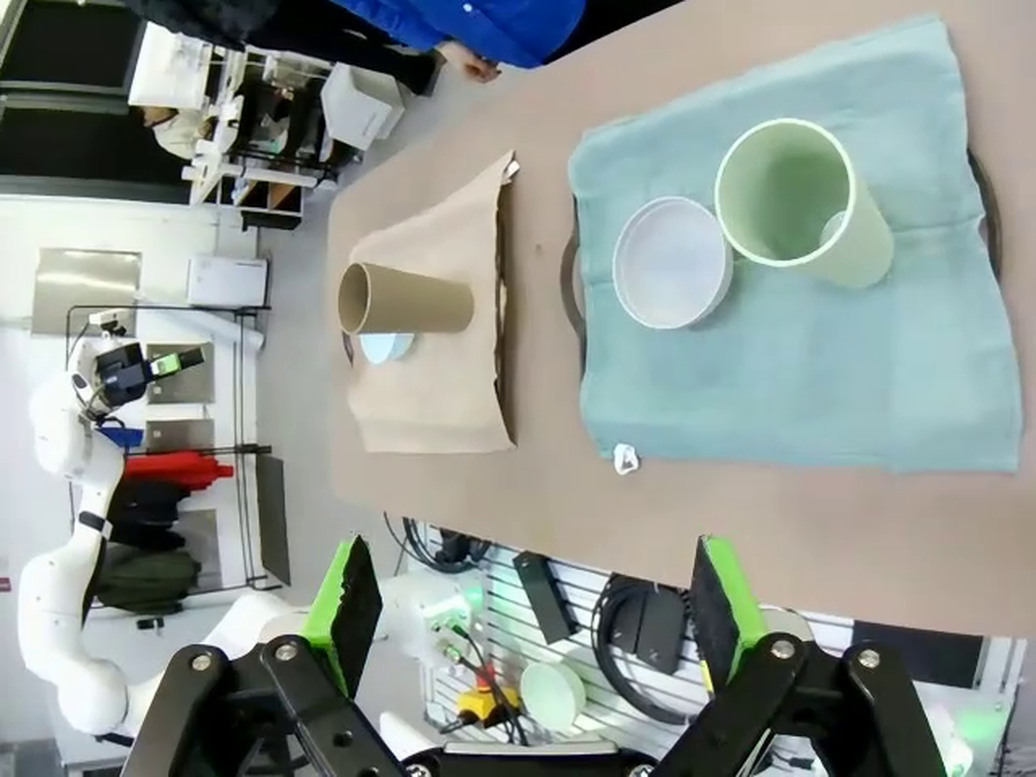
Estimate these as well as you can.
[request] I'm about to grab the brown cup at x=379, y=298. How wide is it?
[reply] I'd say 2.8 in.
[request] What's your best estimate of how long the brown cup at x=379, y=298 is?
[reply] 6.7 in end to end.
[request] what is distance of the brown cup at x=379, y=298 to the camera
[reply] Its depth is about 25.3 in.
